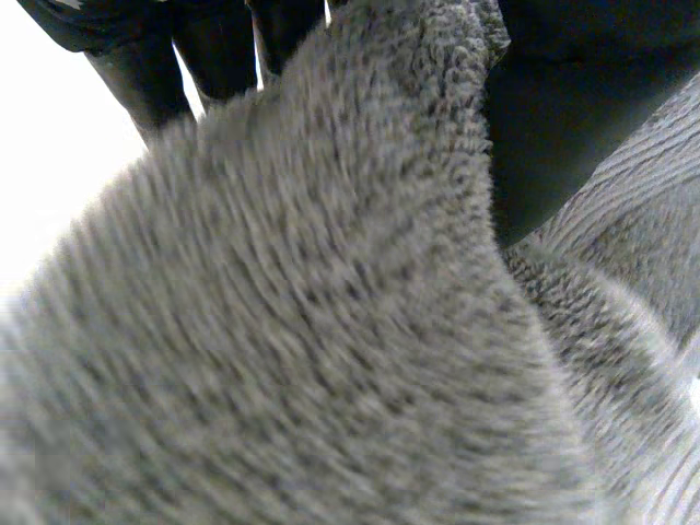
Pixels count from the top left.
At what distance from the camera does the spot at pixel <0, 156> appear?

53.4 centimetres

